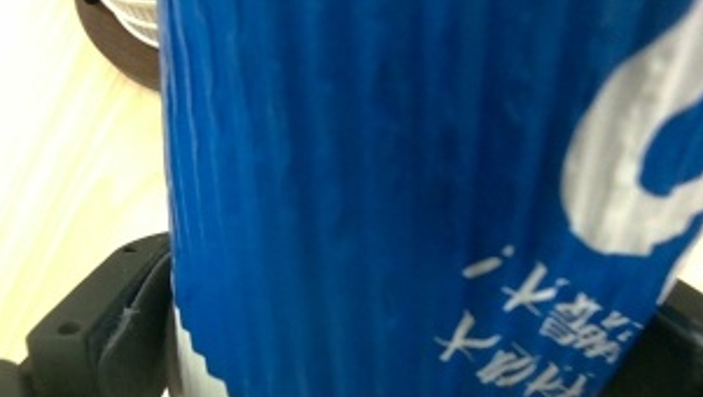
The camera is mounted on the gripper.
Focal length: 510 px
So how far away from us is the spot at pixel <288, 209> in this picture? 0.049 meters
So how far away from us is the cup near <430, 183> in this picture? 0.046 meters
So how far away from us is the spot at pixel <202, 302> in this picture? 0.061 meters
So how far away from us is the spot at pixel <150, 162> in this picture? 0.201 meters
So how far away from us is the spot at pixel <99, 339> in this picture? 0.062 meters
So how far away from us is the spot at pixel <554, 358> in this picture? 0.058 meters
